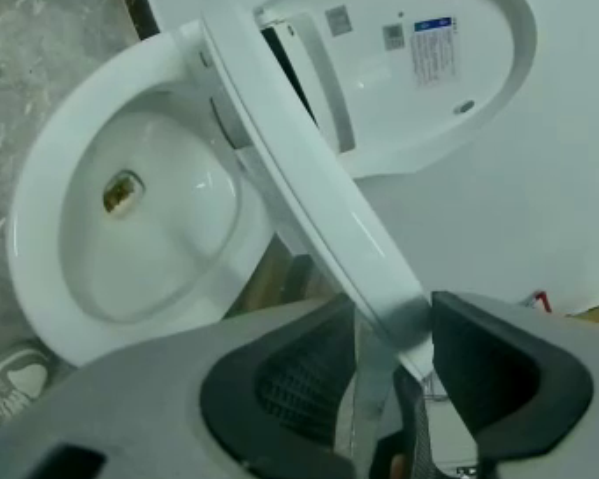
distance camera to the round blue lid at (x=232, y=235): Not found
the spot at (x=422, y=27) to the spot at (x=148, y=146) straight line: 58.3 centimeters
the spot at (x=505, y=64) depth from viewpoint: 36.7 centimeters
dist the spot at (x=494, y=83) to the lid at (x=418, y=53): 20.4 centimeters
